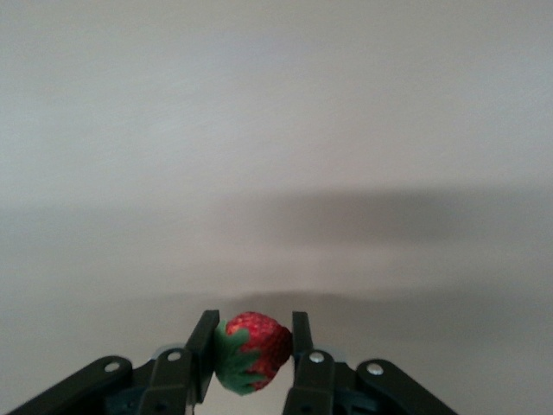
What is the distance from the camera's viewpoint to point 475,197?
0.582ft

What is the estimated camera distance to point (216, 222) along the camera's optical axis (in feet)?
0.631

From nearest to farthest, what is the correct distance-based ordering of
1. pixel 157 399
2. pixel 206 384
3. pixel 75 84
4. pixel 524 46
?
pixel 157 399, pixel 206 384, pixel 524 46, pixel 75 84

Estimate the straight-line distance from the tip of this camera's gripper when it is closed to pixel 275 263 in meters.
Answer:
0.041

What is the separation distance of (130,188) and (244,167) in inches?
2.71

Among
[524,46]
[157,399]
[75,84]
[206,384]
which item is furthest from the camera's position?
[75,84]

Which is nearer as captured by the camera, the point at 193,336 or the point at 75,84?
the point at 193,336

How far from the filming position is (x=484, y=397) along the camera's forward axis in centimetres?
19.2

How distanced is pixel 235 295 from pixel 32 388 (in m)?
0.154

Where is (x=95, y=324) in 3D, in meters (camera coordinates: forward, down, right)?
(0.208, 0.073, -0.115)

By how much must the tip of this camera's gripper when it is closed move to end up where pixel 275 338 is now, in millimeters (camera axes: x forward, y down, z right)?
(-26, -6, 9)

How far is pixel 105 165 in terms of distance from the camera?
194mm

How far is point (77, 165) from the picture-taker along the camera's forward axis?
7.70 inches

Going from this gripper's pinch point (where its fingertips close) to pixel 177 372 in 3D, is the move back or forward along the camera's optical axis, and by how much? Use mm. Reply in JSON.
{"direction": "back", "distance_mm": 55}

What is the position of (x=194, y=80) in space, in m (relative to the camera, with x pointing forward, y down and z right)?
(0.183, -0.070, -0.046)

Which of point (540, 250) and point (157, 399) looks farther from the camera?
point (540, 250)

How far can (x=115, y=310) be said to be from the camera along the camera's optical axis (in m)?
0.206

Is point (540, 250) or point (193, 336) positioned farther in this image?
point (540, 250)

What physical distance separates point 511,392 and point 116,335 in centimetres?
23.7

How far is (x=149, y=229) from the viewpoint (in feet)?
0.645

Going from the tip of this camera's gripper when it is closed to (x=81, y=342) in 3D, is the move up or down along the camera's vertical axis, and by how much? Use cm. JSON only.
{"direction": "down", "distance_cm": 2.6}

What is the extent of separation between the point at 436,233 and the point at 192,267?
0.140 meters

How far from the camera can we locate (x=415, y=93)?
0.173 m

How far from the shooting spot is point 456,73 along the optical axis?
170 millimetres

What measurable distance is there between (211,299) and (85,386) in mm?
100

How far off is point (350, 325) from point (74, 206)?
17.8 cm

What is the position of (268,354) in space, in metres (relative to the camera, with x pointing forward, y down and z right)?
(0.134, 0.058, -0.004)
